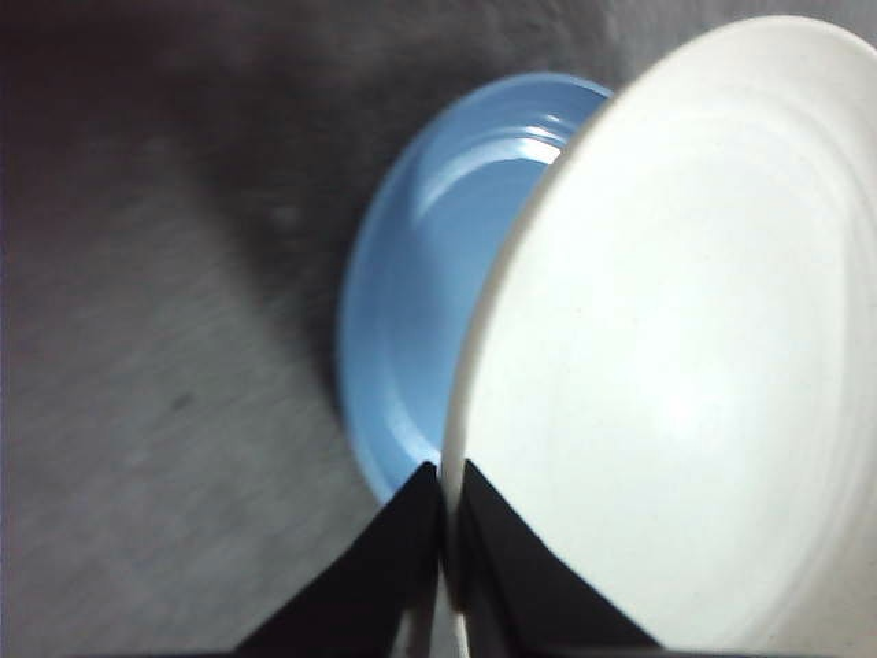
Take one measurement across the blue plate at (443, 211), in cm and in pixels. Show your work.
True size ~ 15.3 cm
Edges: (352, 445), (524, 74)
Apparent size = sqrt((524 - 352)**2 + (445 - 74)**2) = 409 px
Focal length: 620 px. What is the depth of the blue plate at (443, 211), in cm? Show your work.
Distance = focal length * true size / apparent size = 620 * 15.3 / 409 = 23.2 cm
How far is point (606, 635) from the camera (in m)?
0.069
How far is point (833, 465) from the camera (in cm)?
21.7
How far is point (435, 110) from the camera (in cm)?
24.7
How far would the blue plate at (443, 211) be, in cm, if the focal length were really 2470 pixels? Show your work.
Distance = focal length * true size / apparent size = 2470 * 15.3 / 409 = 92.4 cm
